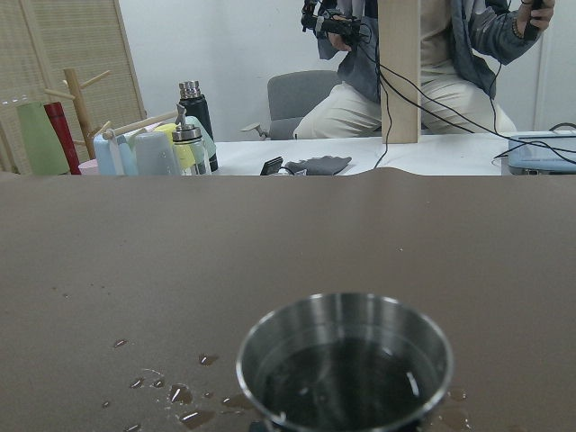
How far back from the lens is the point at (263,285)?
About 0.345 metres.
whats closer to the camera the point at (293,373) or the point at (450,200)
The point at (293,373).
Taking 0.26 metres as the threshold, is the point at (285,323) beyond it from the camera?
No.
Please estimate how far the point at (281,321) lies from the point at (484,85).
About 1.502 metres.
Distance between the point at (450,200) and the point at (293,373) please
About 0.400 metres.
